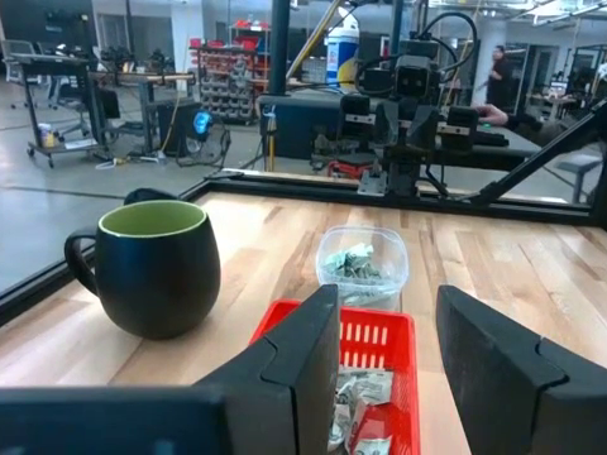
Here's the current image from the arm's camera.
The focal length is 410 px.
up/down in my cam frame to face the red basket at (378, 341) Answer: down
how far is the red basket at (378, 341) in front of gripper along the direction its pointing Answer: roughly 16.5 cm
